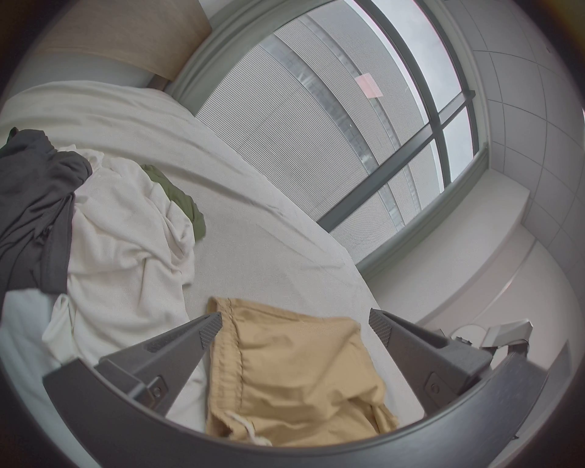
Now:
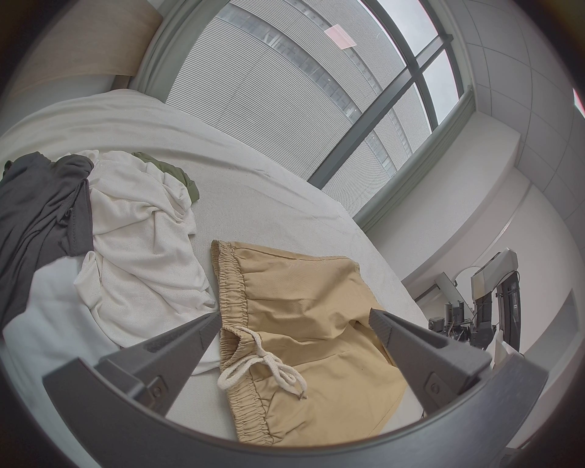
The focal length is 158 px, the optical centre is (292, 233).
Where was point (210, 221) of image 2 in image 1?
[211, 266]
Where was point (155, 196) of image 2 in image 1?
[151, 236]
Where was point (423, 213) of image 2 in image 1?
[425, 269]
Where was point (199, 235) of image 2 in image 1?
[195, 285]
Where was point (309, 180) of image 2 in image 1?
[318, 223]
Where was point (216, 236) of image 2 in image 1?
[215, 289]
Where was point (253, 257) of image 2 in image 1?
[253, 318]
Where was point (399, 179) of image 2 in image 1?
[405, 233]
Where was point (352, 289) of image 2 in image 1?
[351, 356]
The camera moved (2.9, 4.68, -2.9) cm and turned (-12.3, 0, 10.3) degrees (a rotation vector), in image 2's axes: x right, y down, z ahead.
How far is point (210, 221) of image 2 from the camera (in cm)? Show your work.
Same point in image 1: (211, 266)
Lens distortion: too large to triangulate
Depth by eye ≈ 26.6 cm
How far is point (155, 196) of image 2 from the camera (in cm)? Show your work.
Same point in image 1: (151, 236)
Lens distortion: too large to triangulate
Depth by eye ≈ 15.7 cm
